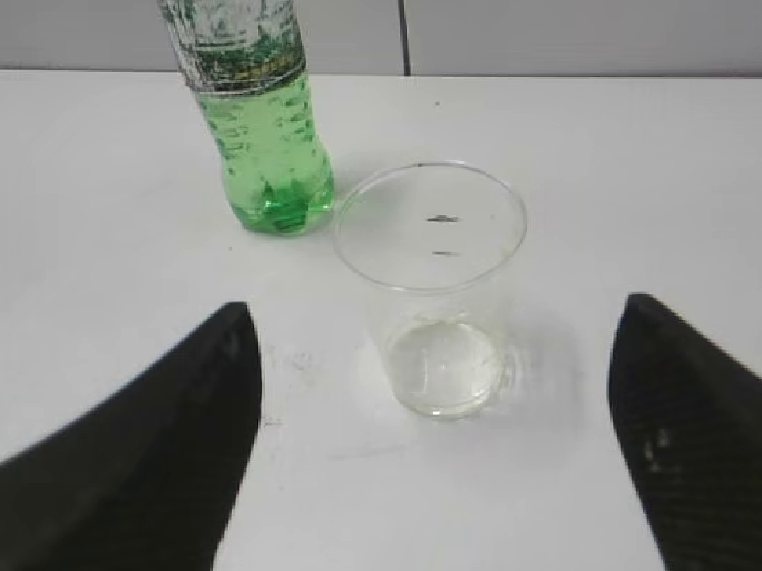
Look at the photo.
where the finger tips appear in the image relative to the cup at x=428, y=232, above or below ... below
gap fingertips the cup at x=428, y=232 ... 7 in
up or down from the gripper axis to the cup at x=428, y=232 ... down
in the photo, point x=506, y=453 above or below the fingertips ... below
